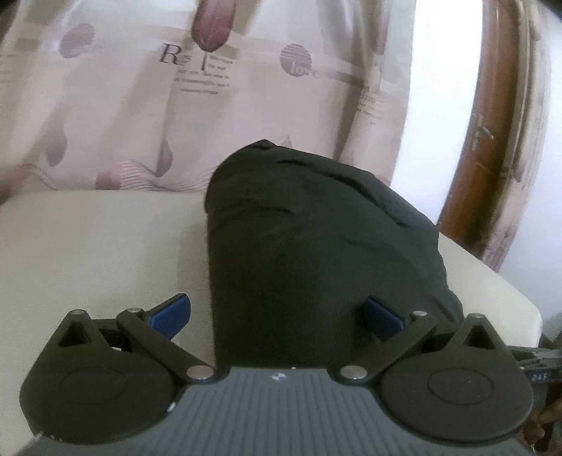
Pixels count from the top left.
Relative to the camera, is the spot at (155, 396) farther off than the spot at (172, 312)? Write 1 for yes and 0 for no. 0
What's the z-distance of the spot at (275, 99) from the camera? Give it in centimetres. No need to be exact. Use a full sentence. The distance between the lens and the spot at (275, 99) is 51cm.
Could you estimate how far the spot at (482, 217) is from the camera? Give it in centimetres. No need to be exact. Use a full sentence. In this image, the depth of the spot at (482, 217) is roughly 110cm.
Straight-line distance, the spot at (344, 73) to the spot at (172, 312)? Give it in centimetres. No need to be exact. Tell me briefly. Straight-line distance, the spot at (344, 73) to the spot at (172, 312): 62cm.
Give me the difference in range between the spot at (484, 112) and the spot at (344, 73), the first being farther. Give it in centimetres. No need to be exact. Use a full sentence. The camera's distance to the spot at (484, 112) is greater than its distance to the spot at (344, 73) by 26cm.
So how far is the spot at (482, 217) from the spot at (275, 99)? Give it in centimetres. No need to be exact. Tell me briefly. The spot at (482, 217) and the spot at (275, 99) are 127cm apart.
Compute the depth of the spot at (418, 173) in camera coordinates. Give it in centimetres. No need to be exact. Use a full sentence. The image puts the spot at (418, 173) at a depth of 78cm.
